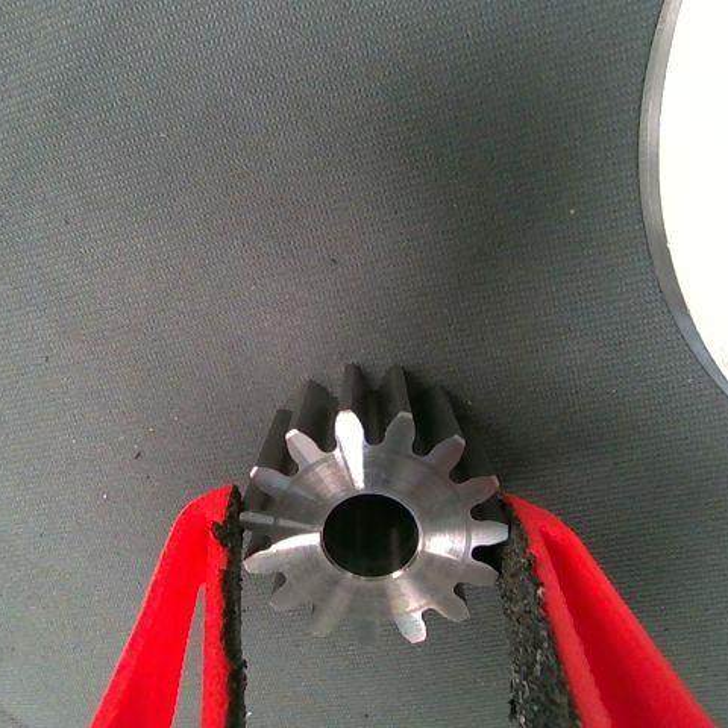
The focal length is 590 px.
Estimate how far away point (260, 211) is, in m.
0.102
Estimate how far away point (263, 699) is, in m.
0.131
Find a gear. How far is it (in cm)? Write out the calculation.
Position in the image: (364, 524)
Edges: (248, 492), (470, 510)
Size in the image = sqrt((470 - 248)^2 + (510 - 492)^2) = 223 px
Real size ≈ 3.3 cm
Depth = focal length * real size / size in the image = 590 * 3.3 / 223 = 8.7 cm
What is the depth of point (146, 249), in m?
0.106
